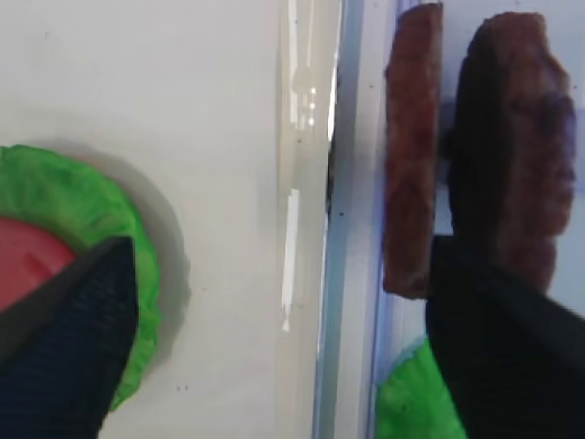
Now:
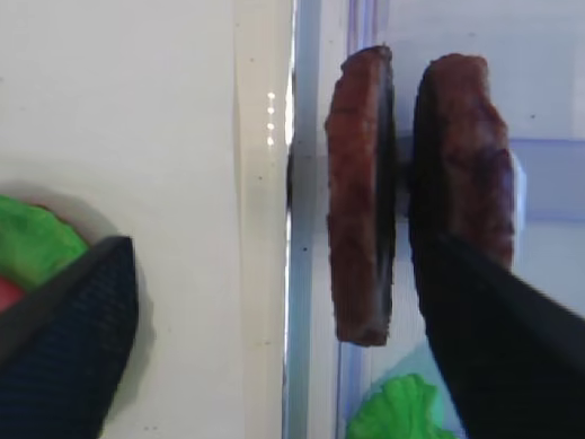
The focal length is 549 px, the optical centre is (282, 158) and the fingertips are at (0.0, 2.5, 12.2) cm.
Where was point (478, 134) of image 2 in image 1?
[542, 82]
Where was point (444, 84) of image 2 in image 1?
[503, 37]
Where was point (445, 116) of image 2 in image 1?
[506, 68]
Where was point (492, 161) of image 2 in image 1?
[555, 107]
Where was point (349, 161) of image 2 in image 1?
[411, 106]
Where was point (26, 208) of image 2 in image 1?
[71, 163]
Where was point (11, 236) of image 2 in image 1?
[56, 190]
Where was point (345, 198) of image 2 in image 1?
[405, 142]
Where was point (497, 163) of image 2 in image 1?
[560, 108]
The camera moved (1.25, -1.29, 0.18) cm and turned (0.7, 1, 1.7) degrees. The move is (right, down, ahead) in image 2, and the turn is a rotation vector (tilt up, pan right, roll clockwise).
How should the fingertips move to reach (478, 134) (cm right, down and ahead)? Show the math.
Same point in image 1: (542, 82)
Lens distortion: small
Without the rotation = (542, 82) rotated by (-0.7, -1, -1.7) degrees = (528, 82)
Parallax in y = 82 - 134 = -52 px
Pixels from centre = 82 - 158 = -76 px
Depth = (focal length · move down - pixels from centre · move ahead) / parallax = (549 · (-1.29) - (-76) · 0.18) / (-52) = (-708.21 - (-13.68)) / (-52) = -694.53 / (-52) = 13.4 cm
Right of the camera = (x - centre x) · depth / focal length = (478 - 282) · 13.4 / 549 = 4.8 cm
Down from the camera = (y - centre y) · depth / focal length = (134 - 158) · 13.4 / 549 = -0.6 cm
Offset = (right, down, depth) - fingertips = (4.8, -0.6, 13.4) - (0.0, 2.5, 12.2) = (4.8, -3.1, 1.2) cm
Between the fingers? no
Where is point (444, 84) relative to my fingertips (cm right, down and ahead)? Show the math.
Same point in image 1: (503, 37)
Lens distortion: small
Without the rotation = (503, 37) rotated by (-0.7, -1, -1.7) degrees = (488, 39)
Parallax in y = 39 - 84 = -45 px
Pixels from centre = 39 - 158 = -119 px
Depth = (focal length · move down - pixels from centre · move ahead) / parallax = (549 · (-1.29) - (-119) · 0.18) / (-45) = (-708.21 - (-21.42)) / (-45) = -686.79 / (-45) = 15.3 cm
Right of the camera = (x - centre x) · depth / focal length = (444 - 282) · 15.3 / 549 = 4.5 cm
Down from the camera = (y - centre y) · depth / focal length = (84 - 158) · 15.3 / 549 = -2.1 cm
Offset = (right, down, depth) - fingertips = (4.5, -2.1, 15.3) - (0.0, 2.5, 12.2) = (4.5, -4.6, 3.1) cm
Between the fingers? no
